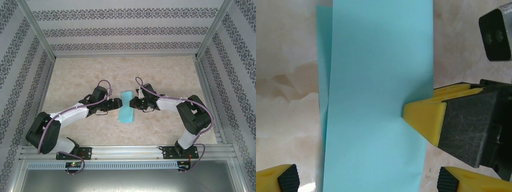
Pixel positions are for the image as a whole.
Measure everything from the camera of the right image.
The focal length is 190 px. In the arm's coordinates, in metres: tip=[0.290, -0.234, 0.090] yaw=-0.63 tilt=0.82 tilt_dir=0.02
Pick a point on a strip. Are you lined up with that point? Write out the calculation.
Strip: at (375, 109)
Going straight down, the gripper lands at: (305, 148)
Offset right in the image: about 0.054 m
Offset up in the image: about 0.032 m
Image right, in the arm's axes = (cos(yaw), sin(yaw)) = (cos(-0.63), sin(-0.63)) = (0.808, -0.589)
Image up, in the arm's axes = (-sin(yaw), cos(yaw)) = (0.589, 0.808)
Move = offset right * image right + offset up * image up = 0.054 * (0.808, -0.589) + 0.032 * (0.589, 0.808) = (0.062, -0.006) m
New position = tip + move = (0.290, -0.234) + (0.062, -0.006) = (0.352, -0.240) m
Distance to move = sqrt(0.062^2 + (-0.006)^2) = 0.062 m
Lined up (within 0.02 m)? 0.062 >= 0.02, so no
